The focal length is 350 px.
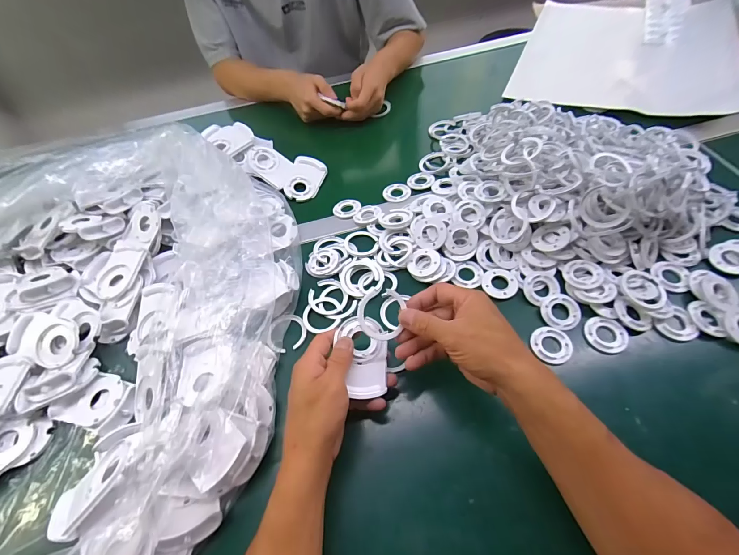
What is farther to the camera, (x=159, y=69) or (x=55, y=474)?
(x=159, y=69)

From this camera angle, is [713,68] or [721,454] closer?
[721,454]

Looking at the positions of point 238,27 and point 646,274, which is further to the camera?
point 238,27

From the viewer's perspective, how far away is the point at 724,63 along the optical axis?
0.592 meters

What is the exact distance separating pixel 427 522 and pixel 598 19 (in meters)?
1.074

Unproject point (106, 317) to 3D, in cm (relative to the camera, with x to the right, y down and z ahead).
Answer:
(-34.0, 5.1, 45.0)

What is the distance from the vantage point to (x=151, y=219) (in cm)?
52.2

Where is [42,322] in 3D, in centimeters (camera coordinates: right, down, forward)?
(-40.4, 5.6, 43.1)

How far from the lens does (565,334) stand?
404mm

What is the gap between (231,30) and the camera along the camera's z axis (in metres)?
0.751

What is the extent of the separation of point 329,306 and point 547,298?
10.67 inches

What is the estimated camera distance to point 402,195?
0.556 m

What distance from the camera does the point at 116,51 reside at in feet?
5.002

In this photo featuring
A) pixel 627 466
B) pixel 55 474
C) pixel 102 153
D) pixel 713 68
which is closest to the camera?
pixel 627 466

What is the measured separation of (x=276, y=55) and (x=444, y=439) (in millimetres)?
917

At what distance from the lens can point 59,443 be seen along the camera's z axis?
393 millimetres

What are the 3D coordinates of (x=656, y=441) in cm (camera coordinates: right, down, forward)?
(28.5, 16.2, 34.6)

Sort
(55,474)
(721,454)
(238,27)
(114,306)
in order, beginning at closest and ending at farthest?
(721,454) → (55,474) → (114,306) → (238,27)

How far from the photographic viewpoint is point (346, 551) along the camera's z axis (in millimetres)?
313

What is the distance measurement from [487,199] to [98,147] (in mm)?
594

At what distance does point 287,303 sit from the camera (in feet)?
1.507

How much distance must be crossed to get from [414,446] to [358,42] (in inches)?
34.32

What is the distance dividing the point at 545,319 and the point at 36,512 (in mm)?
587
